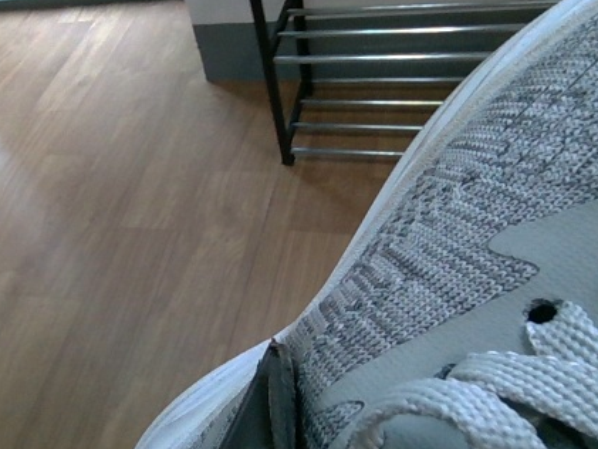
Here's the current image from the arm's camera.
What's the distance to the spot at pixel (534, 333) from the camera position? -> approximately 7.1cm
what is distance of the spot at pixel (334, 130) to the camera -> approximately 76.0cm
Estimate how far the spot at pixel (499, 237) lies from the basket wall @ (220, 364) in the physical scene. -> not in this picture
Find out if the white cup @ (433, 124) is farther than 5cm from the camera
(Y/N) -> no white cup in view
